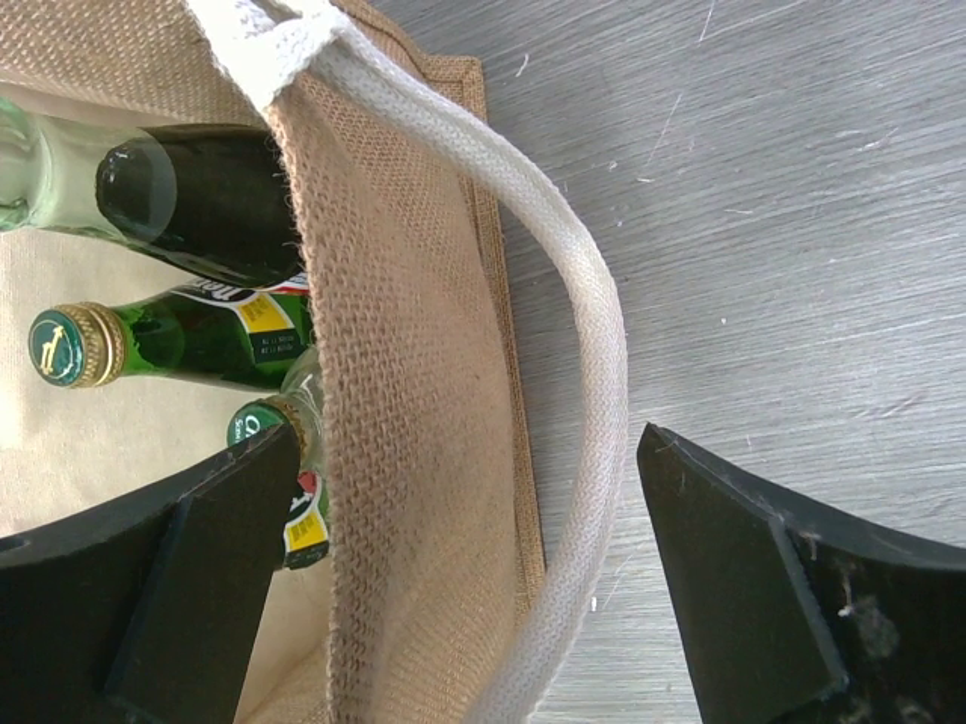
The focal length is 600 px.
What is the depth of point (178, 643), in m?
0.091
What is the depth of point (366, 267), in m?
0.104
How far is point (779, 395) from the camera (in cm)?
29.0
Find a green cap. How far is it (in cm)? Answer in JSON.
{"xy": [76, 340], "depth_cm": 18.3}
